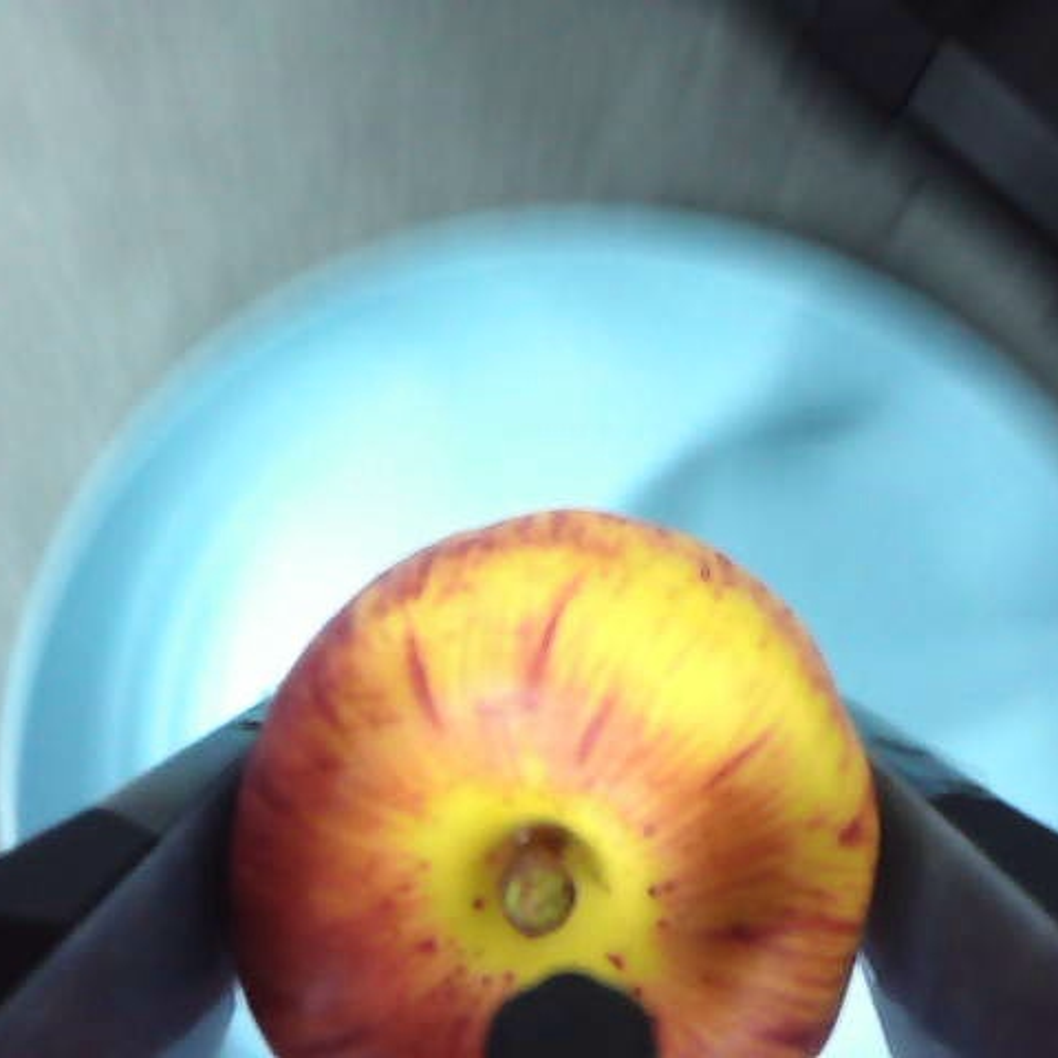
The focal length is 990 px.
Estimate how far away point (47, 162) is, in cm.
20.9
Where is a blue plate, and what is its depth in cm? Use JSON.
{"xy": [717, 380], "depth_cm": 18.6}
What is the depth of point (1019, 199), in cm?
17.5
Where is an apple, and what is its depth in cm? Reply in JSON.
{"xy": [565, 750], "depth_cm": 8.8}
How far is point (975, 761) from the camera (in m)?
0.179
